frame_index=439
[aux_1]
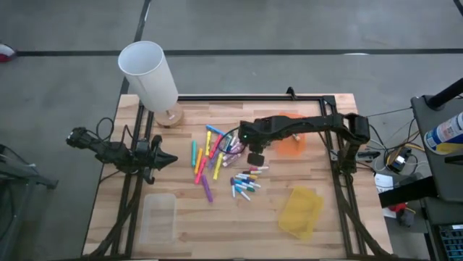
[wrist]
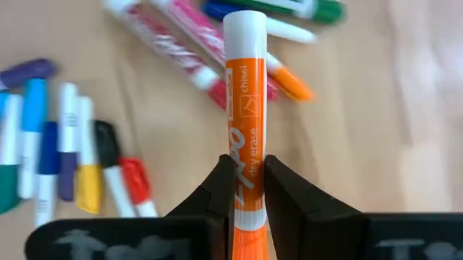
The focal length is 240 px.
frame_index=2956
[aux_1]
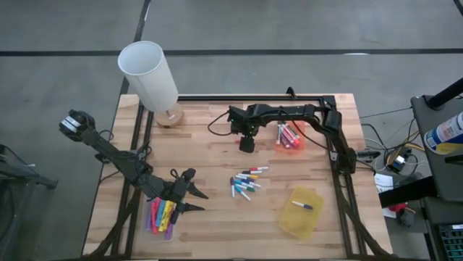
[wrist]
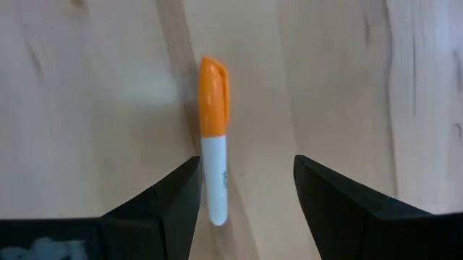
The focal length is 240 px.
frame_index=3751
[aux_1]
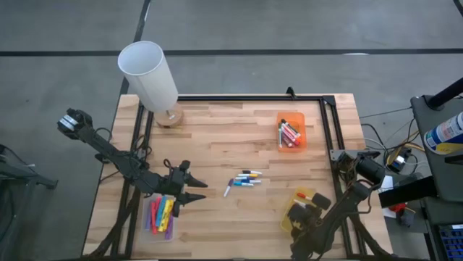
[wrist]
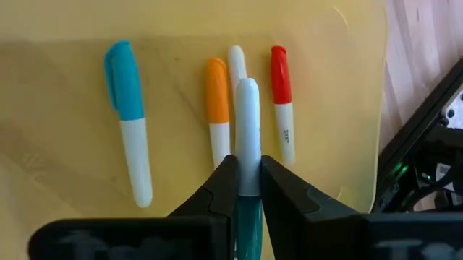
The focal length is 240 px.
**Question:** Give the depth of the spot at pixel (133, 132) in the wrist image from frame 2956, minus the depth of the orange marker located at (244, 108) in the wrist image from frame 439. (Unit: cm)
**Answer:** 2.9 cm

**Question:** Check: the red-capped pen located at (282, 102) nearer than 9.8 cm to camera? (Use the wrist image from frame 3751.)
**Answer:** no

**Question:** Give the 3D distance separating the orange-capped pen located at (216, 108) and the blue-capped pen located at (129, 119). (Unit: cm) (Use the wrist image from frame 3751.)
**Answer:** approximately 4.8 cm

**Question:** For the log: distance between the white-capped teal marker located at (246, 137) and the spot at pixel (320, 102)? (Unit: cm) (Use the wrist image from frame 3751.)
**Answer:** approximately 12.2 cm

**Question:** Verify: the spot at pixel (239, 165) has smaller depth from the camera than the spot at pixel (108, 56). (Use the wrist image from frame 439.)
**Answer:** yes

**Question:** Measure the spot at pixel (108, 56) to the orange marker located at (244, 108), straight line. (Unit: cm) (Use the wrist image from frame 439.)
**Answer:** approximately 13.8 cm

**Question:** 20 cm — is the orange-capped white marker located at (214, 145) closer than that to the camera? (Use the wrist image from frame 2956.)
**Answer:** yes

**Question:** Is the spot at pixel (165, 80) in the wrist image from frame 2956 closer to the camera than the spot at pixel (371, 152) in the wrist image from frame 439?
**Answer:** yes

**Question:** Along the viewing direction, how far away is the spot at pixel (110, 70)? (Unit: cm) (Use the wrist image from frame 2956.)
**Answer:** approximately 11.5 cm

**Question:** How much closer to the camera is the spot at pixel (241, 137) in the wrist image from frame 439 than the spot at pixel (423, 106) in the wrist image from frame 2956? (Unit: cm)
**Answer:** 3.3 cm

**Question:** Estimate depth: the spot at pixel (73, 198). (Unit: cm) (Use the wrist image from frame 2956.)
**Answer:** approximately 12.8 cm

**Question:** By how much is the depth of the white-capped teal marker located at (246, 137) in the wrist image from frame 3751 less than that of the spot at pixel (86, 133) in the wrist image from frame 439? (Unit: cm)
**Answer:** 7.2 cm

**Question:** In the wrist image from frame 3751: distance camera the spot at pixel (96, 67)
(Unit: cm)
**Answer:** approximately 12.0 cm

